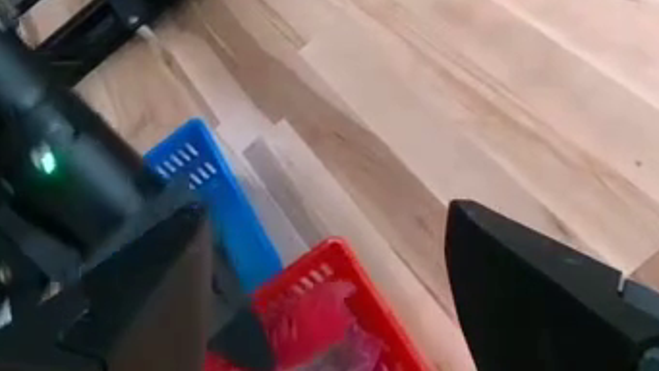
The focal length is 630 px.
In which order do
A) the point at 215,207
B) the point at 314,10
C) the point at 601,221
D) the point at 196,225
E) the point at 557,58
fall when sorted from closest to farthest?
1. the point at 196,225
2. the point at 601,221
3. the point at 557,58
4. the point at 215,207
5. the point at 314,10

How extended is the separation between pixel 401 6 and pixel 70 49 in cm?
34.9

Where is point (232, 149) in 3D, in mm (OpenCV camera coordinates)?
(-79, -30, 508)

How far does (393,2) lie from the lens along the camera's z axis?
51.2cm

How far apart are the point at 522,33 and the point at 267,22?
0.742 feet

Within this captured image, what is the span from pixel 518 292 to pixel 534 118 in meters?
0.359

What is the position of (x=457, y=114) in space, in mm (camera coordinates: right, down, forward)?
(88, -50, 445)

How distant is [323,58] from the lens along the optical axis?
515mm

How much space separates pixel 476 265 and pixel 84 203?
155 millimetres

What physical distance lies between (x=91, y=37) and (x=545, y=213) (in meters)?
0.476

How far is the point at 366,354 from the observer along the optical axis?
0.369 meters

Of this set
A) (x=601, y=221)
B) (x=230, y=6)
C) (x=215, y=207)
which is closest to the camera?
(x=601, y=221)

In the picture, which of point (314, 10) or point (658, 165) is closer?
point (658, 165)

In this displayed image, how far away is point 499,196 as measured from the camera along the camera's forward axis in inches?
16.06

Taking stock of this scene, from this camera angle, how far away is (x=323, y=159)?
47.1cm

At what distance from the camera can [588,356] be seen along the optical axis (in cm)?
7.1

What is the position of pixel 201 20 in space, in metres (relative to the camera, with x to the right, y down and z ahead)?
(-0.126, -0.163, 0.597)

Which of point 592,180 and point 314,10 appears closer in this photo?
point 592,180

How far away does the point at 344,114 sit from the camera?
481mm

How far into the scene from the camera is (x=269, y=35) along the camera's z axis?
0.551 m

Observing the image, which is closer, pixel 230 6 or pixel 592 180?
pixel 592 180

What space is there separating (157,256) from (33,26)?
736 millimetres

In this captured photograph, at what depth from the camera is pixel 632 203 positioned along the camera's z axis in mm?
376
